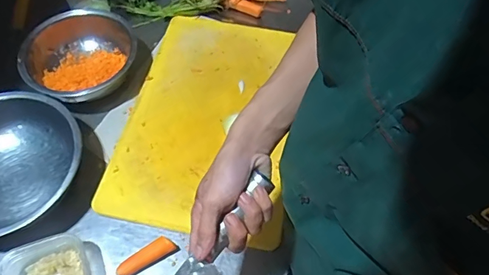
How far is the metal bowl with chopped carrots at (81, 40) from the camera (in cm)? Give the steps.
Edges: (17, 54), (136, 53)
True size ~ 21.4 cm
Size in pixels = sqrt((136 - 17)**2 + (54 - 53)**2) = 119 px
Focal length ~ 410 px
Depth = focal length * true size / size in pixels = 410 * 21.4 / 119 = 73.7 cm
